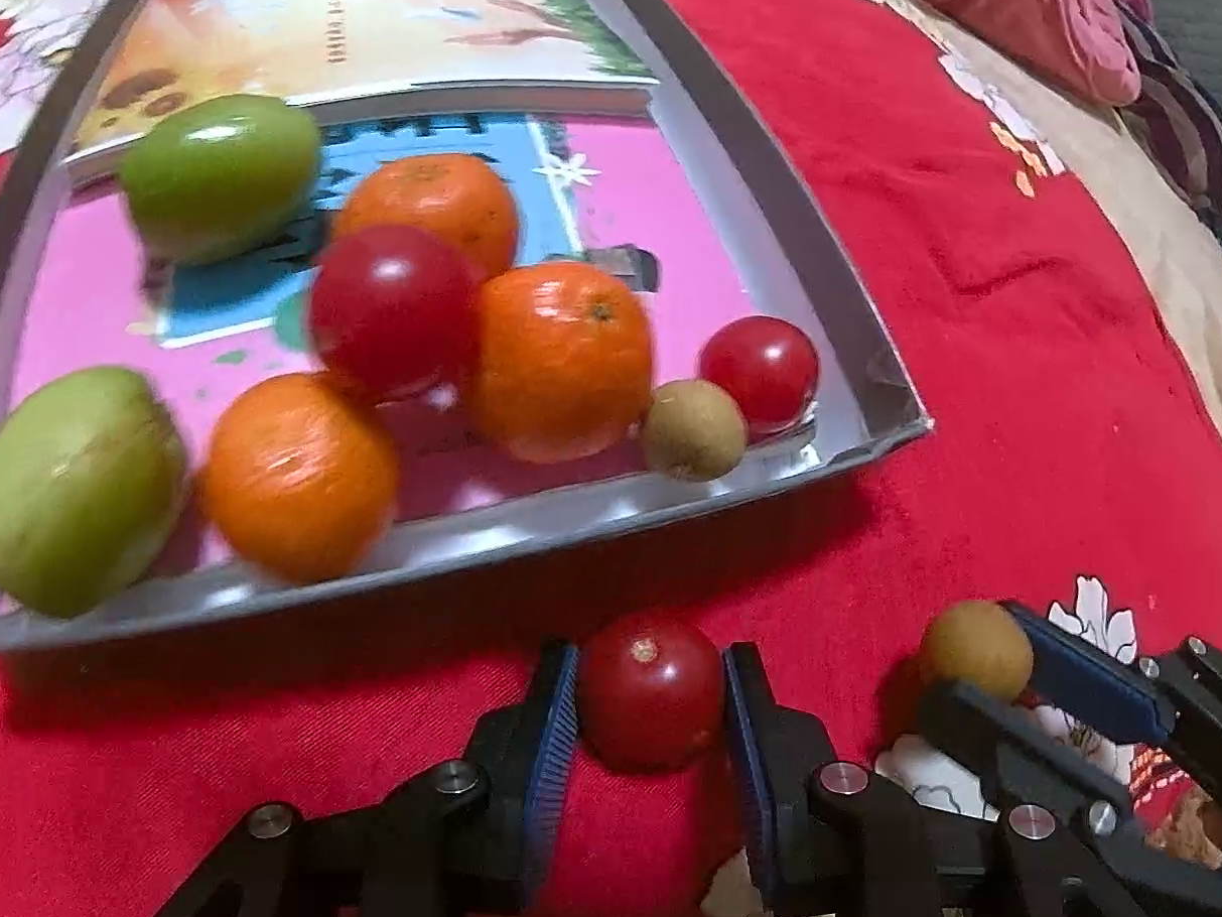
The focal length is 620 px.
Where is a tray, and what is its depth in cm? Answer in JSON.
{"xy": [671, 121], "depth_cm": 19.6}
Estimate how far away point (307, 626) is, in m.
0.107
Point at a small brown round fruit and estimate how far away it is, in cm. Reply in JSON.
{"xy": [694, 434], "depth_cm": 12.9}
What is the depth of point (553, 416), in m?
0.113
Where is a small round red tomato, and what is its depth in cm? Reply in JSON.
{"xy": [649, 675], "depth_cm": 10.8}
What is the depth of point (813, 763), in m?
0.084
